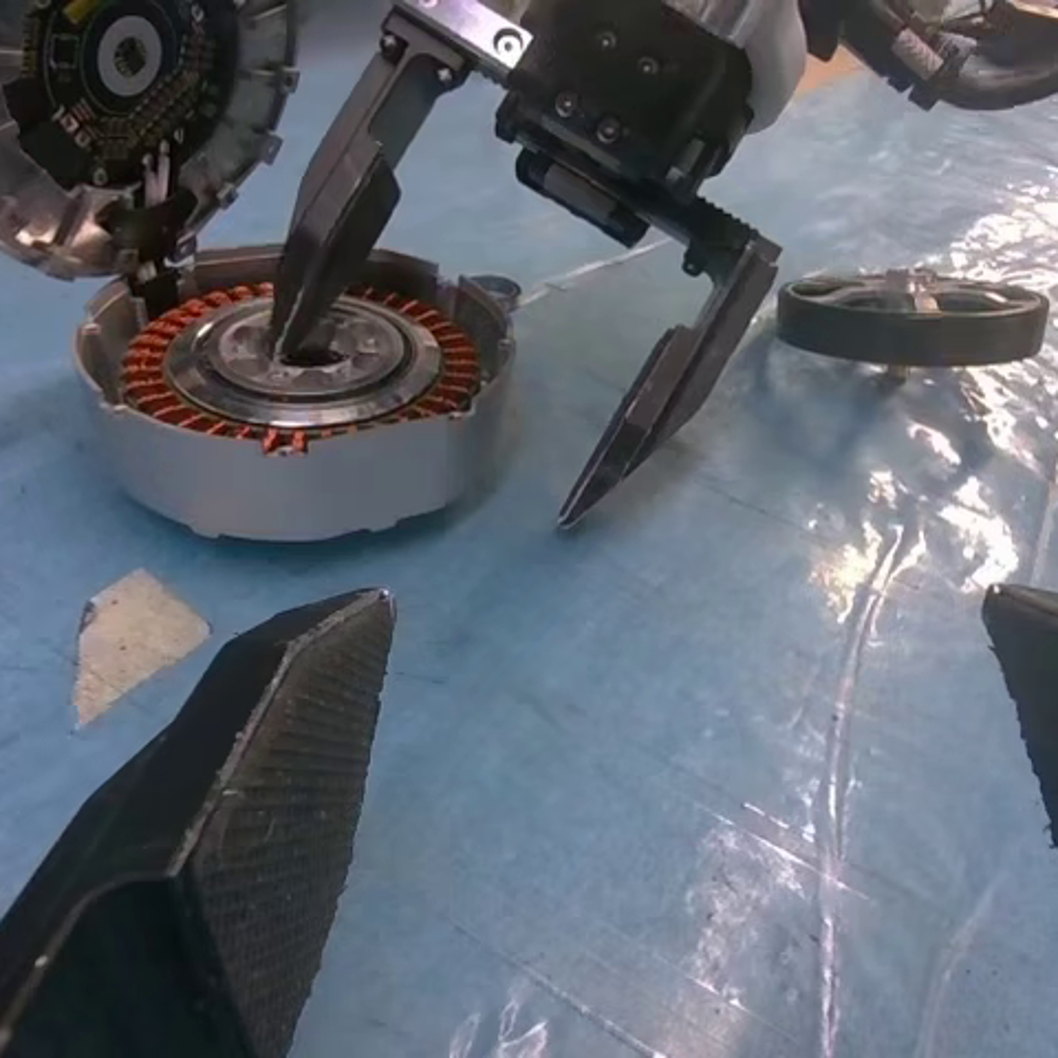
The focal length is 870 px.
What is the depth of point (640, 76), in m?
0.174
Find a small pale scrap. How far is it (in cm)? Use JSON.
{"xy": [137, 638], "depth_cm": 16.7}
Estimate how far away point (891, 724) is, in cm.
17.1
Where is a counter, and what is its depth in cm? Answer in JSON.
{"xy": [812, 728], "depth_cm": 16.8}
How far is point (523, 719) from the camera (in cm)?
16.3
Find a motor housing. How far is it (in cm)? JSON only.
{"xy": [296, 411], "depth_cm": 17.8}
